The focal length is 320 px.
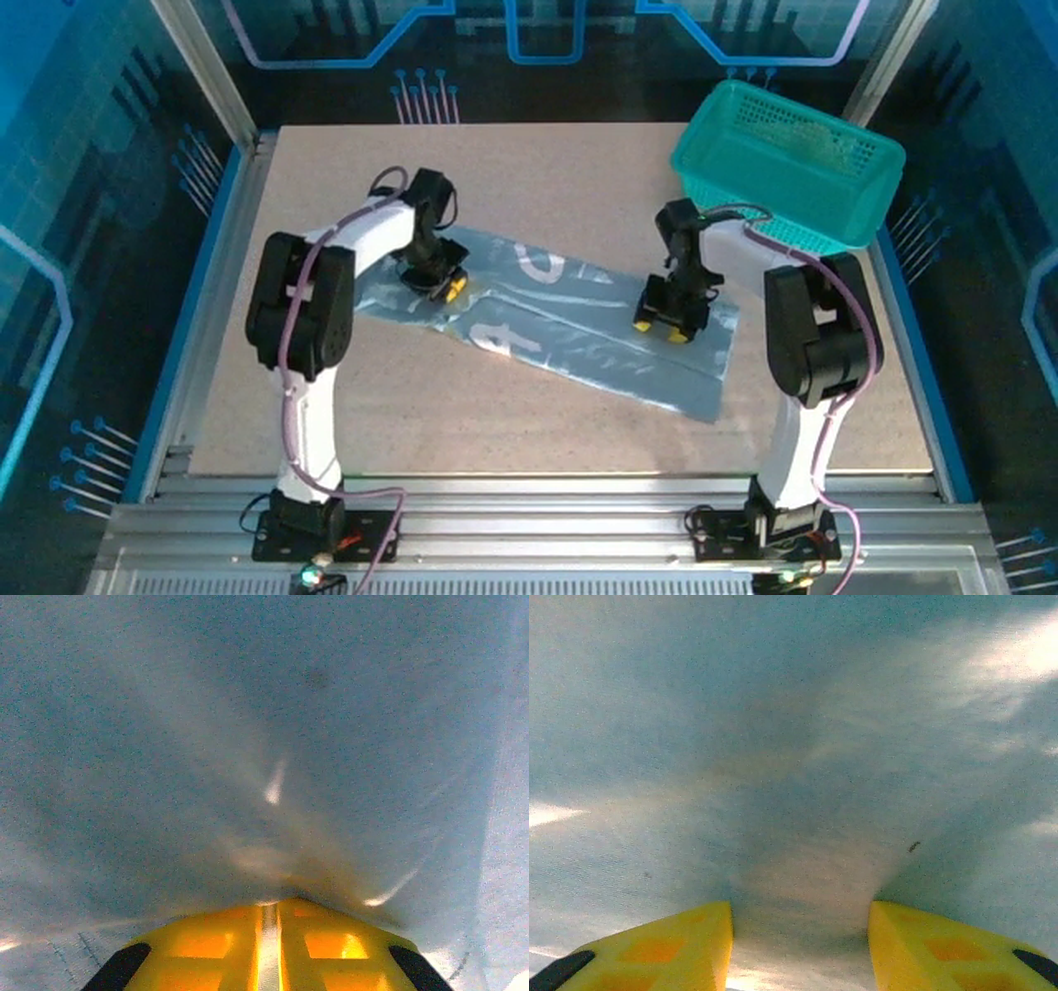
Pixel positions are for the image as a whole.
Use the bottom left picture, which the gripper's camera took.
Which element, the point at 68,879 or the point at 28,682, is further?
the point at 68,879

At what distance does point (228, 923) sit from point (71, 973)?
6.2 centimetres

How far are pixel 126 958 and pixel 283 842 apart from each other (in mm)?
41

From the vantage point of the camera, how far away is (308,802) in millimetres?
73

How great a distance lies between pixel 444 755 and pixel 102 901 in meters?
0.090

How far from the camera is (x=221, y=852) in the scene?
0.078 meters

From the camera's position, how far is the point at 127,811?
6.8 centimetres

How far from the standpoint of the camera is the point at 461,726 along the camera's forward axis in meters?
0.068

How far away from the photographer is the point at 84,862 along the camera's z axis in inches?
2.92

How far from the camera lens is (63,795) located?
0.210 feet

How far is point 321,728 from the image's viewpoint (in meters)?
0.064

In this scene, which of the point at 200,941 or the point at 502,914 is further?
the point at 502,914

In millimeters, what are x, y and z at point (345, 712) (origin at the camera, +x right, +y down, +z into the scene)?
(16, -16, 62)

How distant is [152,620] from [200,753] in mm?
24

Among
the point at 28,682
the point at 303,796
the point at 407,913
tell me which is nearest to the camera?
the point at 28,682

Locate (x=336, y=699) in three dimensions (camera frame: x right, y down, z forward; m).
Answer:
(0.014, -0.018, 0.061)

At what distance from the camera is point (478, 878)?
100 millimetres

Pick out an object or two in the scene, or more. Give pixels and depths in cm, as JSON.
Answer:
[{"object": "cloth", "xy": [264, 743], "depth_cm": 6.4}]
